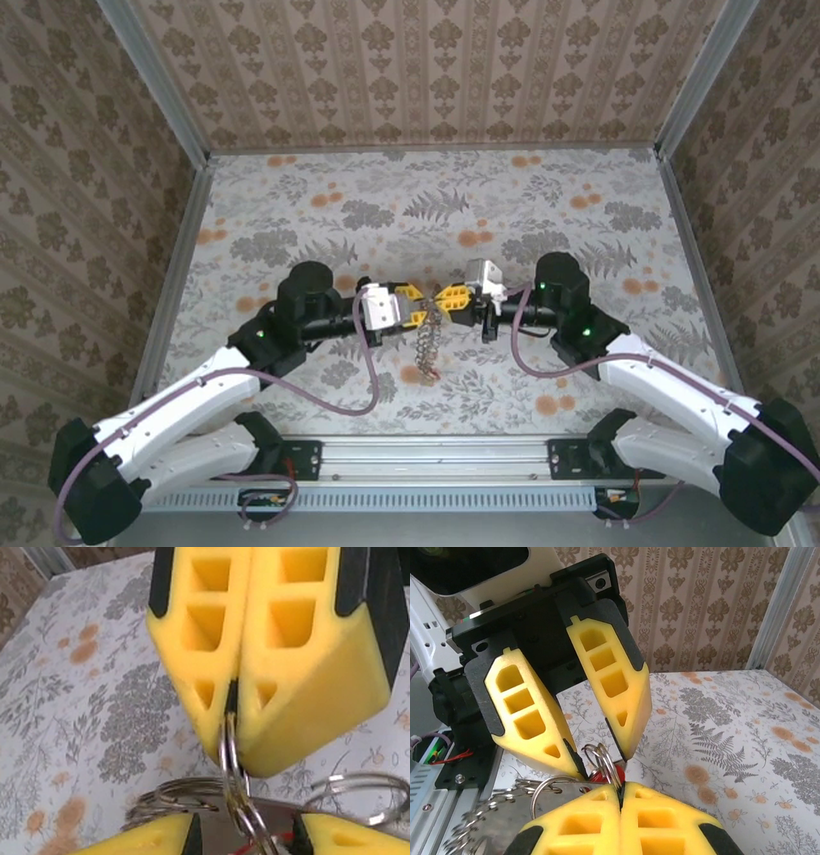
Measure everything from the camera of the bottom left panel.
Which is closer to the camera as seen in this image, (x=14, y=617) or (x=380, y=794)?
(x=380, y=794)

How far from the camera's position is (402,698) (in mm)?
398

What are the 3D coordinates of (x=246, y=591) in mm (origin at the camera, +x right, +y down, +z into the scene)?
(9, -23, 104)

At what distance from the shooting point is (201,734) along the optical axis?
103 mm

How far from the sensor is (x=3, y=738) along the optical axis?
598mm

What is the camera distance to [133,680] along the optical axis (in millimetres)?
566

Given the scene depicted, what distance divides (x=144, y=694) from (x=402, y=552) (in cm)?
41.9

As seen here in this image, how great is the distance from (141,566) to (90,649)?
0.172 metres

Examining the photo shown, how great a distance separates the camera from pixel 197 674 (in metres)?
0.106

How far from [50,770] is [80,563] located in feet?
1.624

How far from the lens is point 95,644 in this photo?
25.61 inches

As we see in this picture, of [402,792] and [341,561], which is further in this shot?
[402,792]

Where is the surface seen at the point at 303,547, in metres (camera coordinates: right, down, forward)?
(0.020, -0.031, 0.099)

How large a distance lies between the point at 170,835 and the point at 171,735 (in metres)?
0.401

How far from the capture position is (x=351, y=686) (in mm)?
102

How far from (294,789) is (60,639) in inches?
17.19

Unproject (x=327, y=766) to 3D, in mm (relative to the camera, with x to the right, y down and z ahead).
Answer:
(95, 50, 387)

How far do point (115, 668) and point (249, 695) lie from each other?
1.670ft

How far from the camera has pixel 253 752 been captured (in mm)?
100

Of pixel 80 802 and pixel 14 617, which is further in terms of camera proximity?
pixel 14 617

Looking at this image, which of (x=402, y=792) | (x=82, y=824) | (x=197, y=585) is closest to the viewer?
(x=197, y=585)

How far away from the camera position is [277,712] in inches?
3.79

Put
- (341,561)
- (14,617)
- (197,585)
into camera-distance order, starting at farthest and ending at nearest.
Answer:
(14,617) → (197,585) → (341,561)
